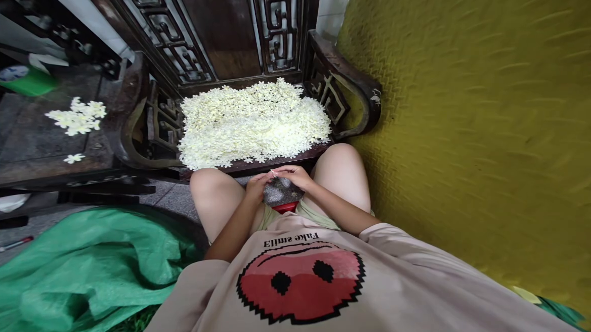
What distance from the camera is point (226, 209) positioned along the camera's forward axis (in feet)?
1.249

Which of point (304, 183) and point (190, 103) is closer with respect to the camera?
point (304, 183)

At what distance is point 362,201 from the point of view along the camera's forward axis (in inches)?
16.87

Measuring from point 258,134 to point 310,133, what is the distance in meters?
0.195

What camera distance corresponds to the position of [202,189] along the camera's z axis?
384mm

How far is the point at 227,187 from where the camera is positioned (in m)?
0.405

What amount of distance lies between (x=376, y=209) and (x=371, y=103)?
0.417 m

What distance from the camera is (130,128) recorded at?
12.94 inches

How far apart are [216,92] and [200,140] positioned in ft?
1.042

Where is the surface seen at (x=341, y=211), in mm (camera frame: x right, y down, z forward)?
(102, 137, 370)

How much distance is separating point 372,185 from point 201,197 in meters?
0.506

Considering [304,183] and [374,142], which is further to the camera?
[374,142]

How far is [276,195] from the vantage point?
2.816 ft

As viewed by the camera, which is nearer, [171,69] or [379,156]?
[379,156]

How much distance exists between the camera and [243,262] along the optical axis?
0.254 metres

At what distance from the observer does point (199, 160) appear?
0.508 m

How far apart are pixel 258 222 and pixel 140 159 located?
35.8cm

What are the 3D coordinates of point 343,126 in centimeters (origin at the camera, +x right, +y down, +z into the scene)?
(17.4, -19.3, 59.8)

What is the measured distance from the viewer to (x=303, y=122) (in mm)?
575

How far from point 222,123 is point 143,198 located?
2.537 ft

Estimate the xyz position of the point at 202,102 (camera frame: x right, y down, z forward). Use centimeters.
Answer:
(-37.8, -33.9, 60.6)
